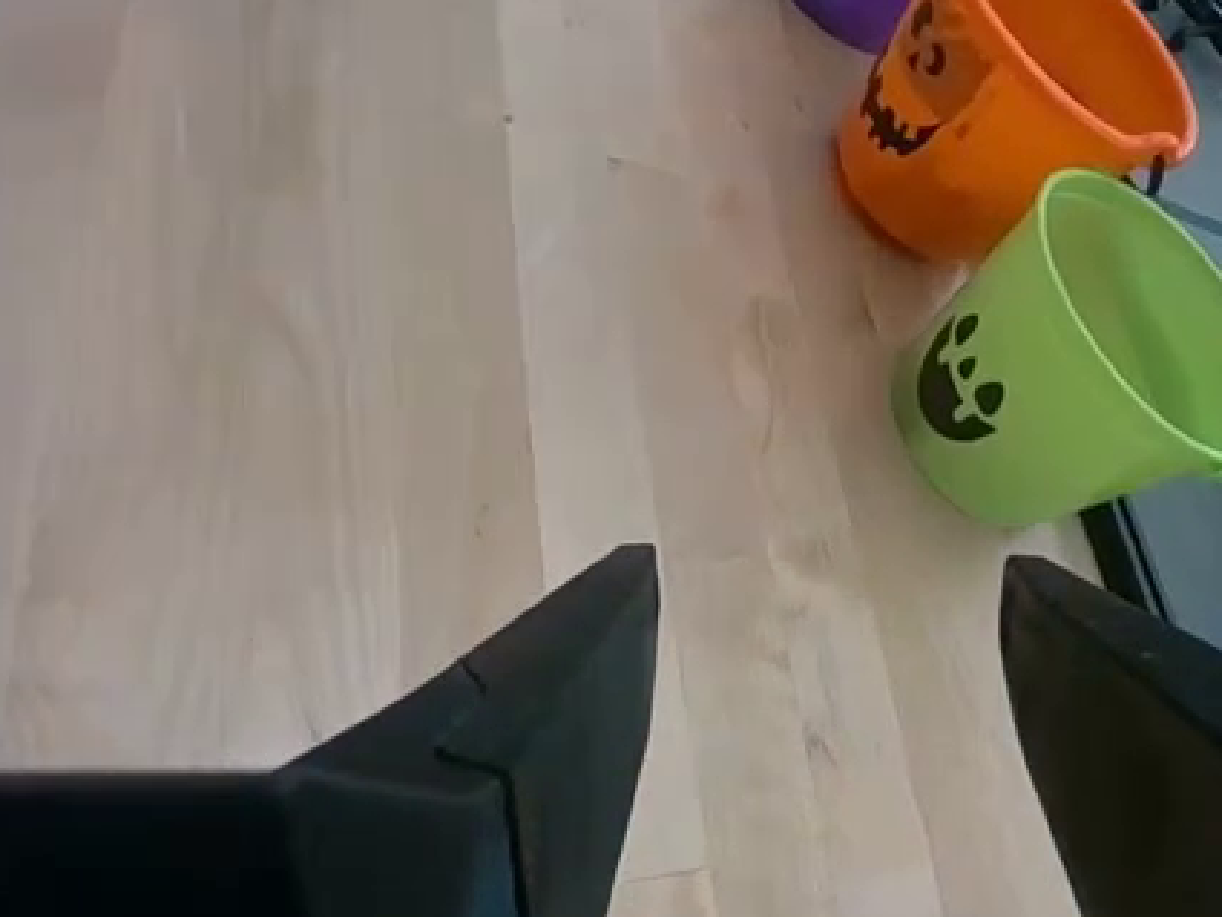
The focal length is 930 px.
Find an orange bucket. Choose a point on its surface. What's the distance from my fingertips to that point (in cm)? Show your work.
Where the fingertips would meet: pixel (844, 583), depth ≈ 10.9 cm
Orange bucket: pixel (1022, 84), depth ≈ 40.2 cm
Ahead = object depth − fingertip depth = 40.2 − 10.9 = 29.3 cm
Right of the fingertips ≈ 10.6 cm
Down from the fingertips ≈ -16.6 cm
Total distance = √(ahead² + right² + down²) = √(29.3² + 10.6² + (-16.6)²) = 35.3 cm
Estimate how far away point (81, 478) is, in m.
0.253
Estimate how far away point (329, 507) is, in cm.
28.6
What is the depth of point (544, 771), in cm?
6.3
